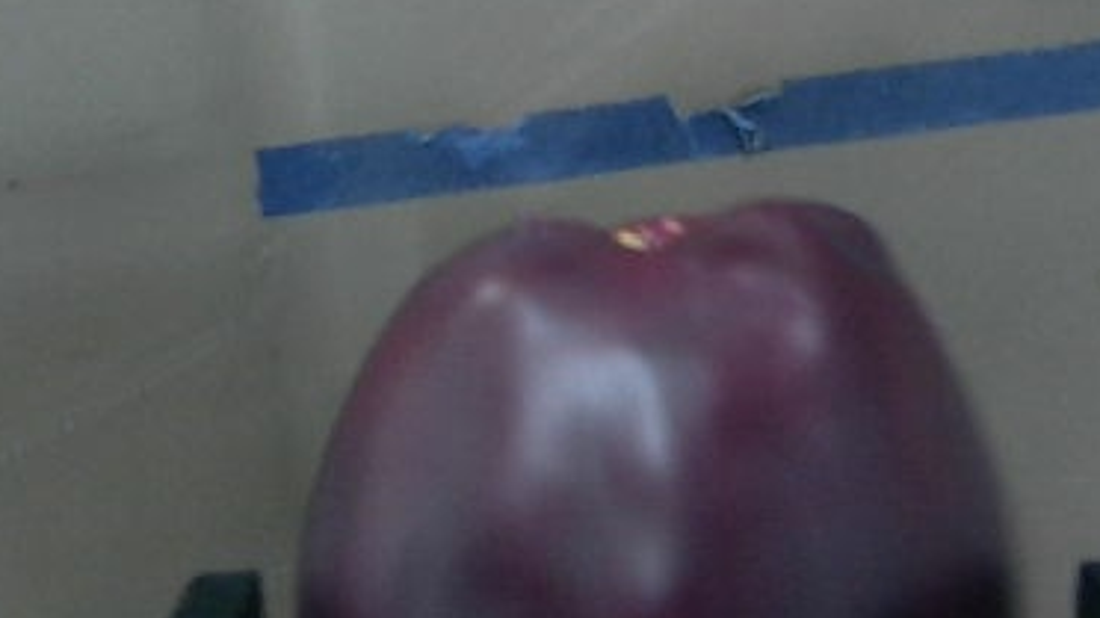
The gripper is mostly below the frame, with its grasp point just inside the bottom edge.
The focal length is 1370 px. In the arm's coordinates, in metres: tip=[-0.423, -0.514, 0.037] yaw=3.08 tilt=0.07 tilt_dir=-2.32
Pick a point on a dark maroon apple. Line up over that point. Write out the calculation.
Dark maroon apple: pixel (654, 548)
Going straight down, the gripper lands at: (650, 562)
Offset right in the image: about 0.001 m
Offset up in the image: about 0.002 m
Image right, in the arm's axes = (cos(yaw), sin(yaw)) = (cos(3.08), sin(3.08)) = (-0.998, 0.062)
Image up, in the arm's axes = (-sin(yaw), cos(yaw)) = (-0.062, -0.998)
Move = offset right * image right + offset up * image up = 0.001 * (-0.998, 0.062) + 0.002 * (-0.062, -0.998) = (-0.001, -0.002) m
Target = tip + move = (-0.423, -0.514) + (-0.001, -0.002) = (-0.424, -0.516) m
Distance to move = sqrt((-0.001)^2 + (-0.002)^2) = 0.002 m
Lined up before moving (within 0.02 m)? 0.002 < 0.02, so yes
